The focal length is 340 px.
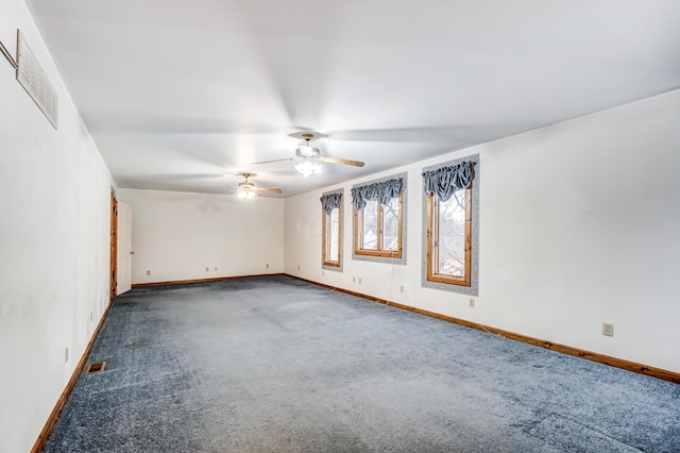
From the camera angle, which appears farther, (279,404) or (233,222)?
(233,222)

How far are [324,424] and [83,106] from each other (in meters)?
3.39

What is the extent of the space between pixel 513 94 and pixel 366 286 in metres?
4.66

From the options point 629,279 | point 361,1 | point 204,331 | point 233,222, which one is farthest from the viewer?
point 233,222

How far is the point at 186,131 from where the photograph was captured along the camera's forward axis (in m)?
3.86

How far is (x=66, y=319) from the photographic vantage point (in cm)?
265

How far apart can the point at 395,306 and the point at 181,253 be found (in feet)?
19.5

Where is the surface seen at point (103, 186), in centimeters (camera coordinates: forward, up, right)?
(504, 59, -348)

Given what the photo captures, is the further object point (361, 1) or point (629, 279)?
point (629, 279)

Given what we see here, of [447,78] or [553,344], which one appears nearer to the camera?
[447,78]

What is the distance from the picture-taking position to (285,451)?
1966 millimetres

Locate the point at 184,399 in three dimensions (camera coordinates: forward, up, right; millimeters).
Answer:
(2594, -1311, -1182)

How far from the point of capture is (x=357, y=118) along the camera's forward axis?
347cm

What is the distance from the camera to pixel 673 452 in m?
1.99

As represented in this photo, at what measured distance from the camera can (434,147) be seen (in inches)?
184

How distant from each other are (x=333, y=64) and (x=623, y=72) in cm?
219

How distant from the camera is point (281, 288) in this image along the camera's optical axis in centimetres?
789

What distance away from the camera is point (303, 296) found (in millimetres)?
6945

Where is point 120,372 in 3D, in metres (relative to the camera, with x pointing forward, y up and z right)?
(3.09, -1.32, -1.98)

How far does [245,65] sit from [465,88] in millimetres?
1745

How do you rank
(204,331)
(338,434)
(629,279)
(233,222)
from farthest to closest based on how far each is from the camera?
(233,222) → (204,331) → (629,279) → (338,434)

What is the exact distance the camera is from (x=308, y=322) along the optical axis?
4883 mm

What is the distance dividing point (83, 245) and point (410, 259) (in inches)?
175
